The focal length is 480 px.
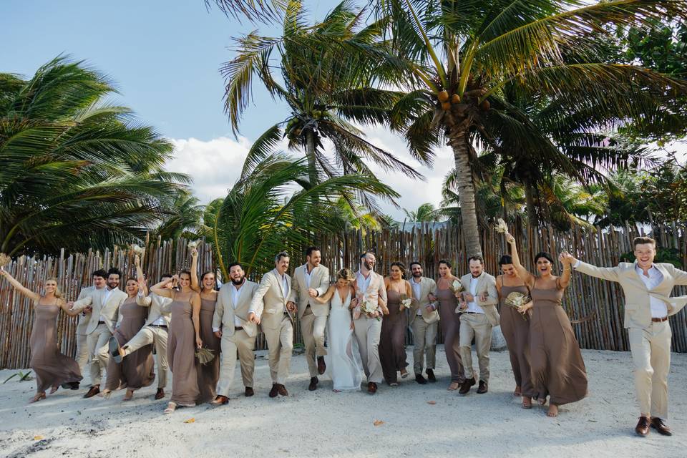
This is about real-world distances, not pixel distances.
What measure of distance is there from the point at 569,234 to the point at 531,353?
13.8ft

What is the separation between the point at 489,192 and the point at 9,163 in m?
19.0

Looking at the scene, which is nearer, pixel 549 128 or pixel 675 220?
pixel 675 220

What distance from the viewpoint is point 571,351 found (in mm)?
5117

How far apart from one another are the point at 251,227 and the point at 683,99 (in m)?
8.07

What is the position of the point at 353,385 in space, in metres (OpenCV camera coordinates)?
(0.14, 2.06, 6.31)

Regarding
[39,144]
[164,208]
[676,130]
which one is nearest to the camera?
[676,130]

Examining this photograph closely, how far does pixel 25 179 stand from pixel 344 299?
9.16m

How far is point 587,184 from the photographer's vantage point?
11781 mm

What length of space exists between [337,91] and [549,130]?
647 cm

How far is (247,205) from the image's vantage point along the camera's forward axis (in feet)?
27.7

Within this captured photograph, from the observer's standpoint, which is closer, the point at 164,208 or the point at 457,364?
the point at 457,364

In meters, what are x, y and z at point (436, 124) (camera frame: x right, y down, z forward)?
(1.72, -1.91, 8.82)

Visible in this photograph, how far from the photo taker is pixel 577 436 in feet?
14.2

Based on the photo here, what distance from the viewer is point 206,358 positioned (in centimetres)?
578

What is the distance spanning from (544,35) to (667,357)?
4.50m

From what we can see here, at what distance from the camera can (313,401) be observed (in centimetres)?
584

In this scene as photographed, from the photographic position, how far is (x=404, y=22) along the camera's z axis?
8094 mm

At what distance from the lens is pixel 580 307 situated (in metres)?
8.49

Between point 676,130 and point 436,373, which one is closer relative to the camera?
point 436,373

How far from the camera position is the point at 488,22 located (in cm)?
799

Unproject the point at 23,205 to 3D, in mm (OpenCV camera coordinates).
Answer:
(-8055, -604, 12094)

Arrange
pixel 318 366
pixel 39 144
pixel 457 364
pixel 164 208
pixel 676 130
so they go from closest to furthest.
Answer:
1. pixel 457 364
2. pixel 318 366
3. pixel 676 130
4. pixel 39 144
5. pixel 164 208
